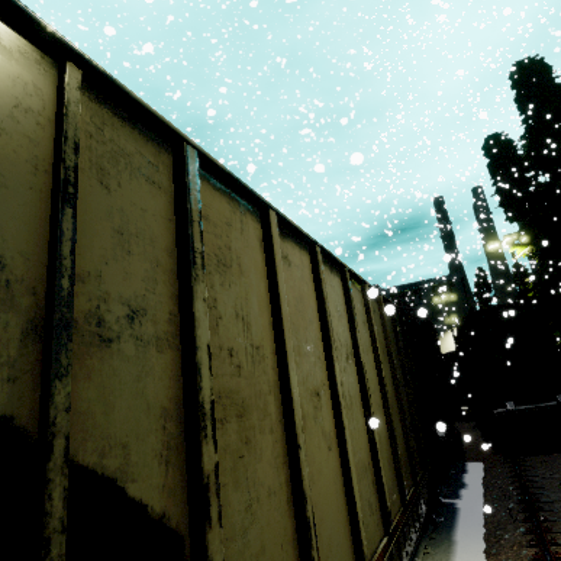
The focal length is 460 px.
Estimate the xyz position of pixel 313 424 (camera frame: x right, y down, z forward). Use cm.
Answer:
(27, 108, 375)

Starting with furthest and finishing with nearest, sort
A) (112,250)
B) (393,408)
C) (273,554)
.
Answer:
(393,408)
(273,554)
(112,250)

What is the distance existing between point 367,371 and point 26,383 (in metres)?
4.84

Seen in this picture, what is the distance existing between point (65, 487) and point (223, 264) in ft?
5.03

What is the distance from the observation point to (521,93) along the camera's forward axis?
847 inches

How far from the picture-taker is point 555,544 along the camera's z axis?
26.3ft

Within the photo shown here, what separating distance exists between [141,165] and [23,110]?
0.64m

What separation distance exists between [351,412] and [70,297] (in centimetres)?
370

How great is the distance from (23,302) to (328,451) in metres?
2.98

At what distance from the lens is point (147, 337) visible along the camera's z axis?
2.07 m

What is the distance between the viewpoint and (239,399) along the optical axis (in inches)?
107

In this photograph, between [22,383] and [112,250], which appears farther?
[112,250]

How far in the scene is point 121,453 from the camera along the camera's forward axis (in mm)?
1823

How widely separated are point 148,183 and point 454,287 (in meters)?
65.7

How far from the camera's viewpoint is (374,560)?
446cm

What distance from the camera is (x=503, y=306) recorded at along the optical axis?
17.9 m

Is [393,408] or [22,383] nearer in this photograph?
[22,383]

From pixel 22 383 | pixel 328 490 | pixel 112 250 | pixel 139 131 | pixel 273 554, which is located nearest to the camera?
pixel 22 383

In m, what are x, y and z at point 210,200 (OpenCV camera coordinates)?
(-0.42, -0.50, 2.85)

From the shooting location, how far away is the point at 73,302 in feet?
5.47

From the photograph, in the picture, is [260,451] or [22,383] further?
[260,451]

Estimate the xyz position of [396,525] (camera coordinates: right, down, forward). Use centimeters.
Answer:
(131, 268, 547)

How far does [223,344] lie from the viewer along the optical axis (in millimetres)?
2672
